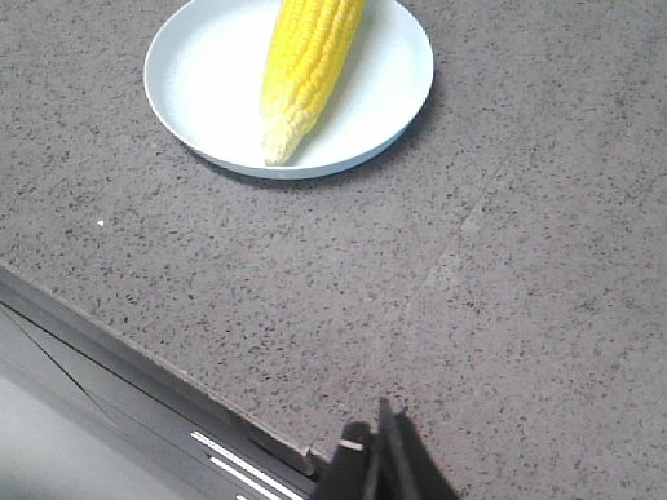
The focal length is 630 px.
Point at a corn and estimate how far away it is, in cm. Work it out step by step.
Position in the image: (314, 31)
Edge pixels: (266, 65), (332, 88)
Span in the image = √((332 − 266)² + (88 − 65)²) = 70 px
Actual span ≈ 4.1 cm
Depth = focal length × actual span / span in the image = 630 × 4.1 / 70 = 36.9 cm
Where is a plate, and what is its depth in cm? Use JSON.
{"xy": [208, 51], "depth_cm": 43.6}
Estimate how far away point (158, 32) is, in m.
0.421
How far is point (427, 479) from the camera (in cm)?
9.0
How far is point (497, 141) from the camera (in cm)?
40.3
